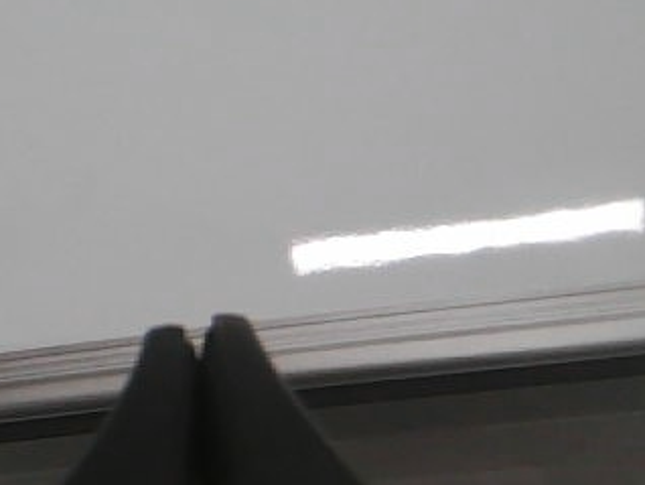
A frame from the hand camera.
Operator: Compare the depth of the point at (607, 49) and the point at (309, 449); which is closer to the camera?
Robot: the point at (309, 449)
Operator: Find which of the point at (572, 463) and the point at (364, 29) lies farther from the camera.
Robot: the point at (572, 463)
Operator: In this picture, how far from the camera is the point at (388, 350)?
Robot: 12.3 inches
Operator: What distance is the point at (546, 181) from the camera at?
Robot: 12.3 inches
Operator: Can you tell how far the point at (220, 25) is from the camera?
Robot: 12.6 inches
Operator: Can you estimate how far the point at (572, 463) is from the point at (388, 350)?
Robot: 4.1 inches
